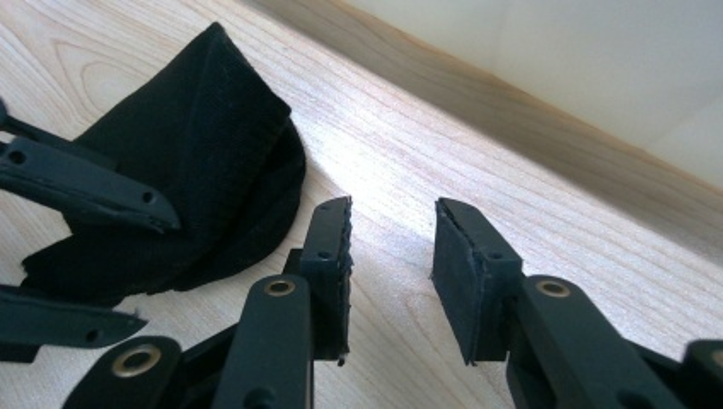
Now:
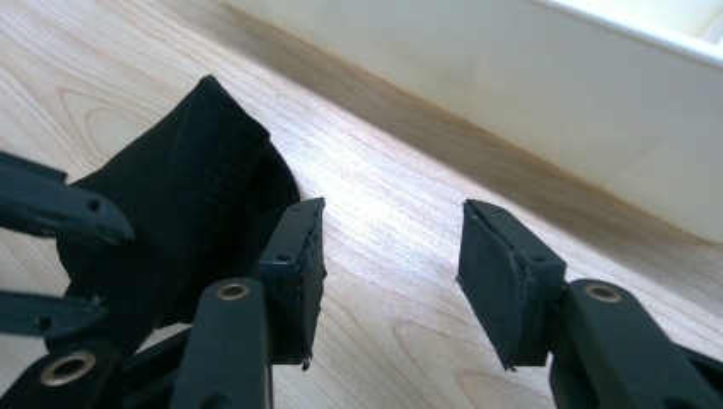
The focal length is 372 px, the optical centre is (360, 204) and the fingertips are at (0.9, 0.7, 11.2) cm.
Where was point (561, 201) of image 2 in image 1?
[596, 166]
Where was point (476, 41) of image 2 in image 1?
out of view
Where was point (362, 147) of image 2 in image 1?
[376, 105]
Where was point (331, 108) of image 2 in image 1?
[343, 62]
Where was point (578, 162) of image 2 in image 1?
[621, 120]
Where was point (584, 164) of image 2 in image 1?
[627, 122]
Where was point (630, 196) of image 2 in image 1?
[678, 160]
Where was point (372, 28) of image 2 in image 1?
out of view
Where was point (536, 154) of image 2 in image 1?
[570, 112]
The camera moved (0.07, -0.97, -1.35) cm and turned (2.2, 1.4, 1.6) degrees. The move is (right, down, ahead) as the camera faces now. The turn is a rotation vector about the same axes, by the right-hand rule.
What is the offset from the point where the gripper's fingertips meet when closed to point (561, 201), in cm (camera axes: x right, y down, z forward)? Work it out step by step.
In image 1: (596, 166)
Lens distortion: small
With the camera's turn undone = (596, 166) rotated by (-2.2, -1.4, -1.6) degrees = (582, 175)
Disparity in y = 175 − 201 = -26 px
Pixels from centre = 175 − 204 = -29 px
Depth = (focal length × move down − pixels from centre × move ahead) / disparity = (372 × (-0.97) − (-29) × (-1.35)) / (-26) = (-360.84 − 39.15) / (-26) = -399.99 / (-26) = 15.4 cm
Right of the camera = (x − centre x) × depth / focal length = (561 − 360) × 15.4 / 372 = 8.3 cm
Down from the camera = (y − centre y) × depth / focal length = (201 − 204) × 15.4 / 372 = -0.1 cm
Offset = (right, down, depth) − fingertips = (8.3, -0.1, 15.4) − (0.9, 0.7, 11.2) = (7.4, -0.8, 4.2) cm
Would closing now pinch that exact spot? no
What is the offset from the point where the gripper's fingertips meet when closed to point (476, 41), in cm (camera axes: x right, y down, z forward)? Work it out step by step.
In image 1: out of view, so can't triangulate
Estimated depth ≈ 11.2 cm
Right of the camera = (x − centre x) × depth / focal length = (476 − 360) × 11.2 / 372 = 3.5 cm
Down from the camera = (y − centre y) × depth / focal length = (41 − 204) × 11.2 / 372 = -4.9 cm
Offset = (right, down, depth) − fingertips = (3.5, -4.9, 11.2) − (0.9, 0.7, 11.2) = (2.6, -5.6, 0.0) cm
Would closing now pinch that exact spot? no
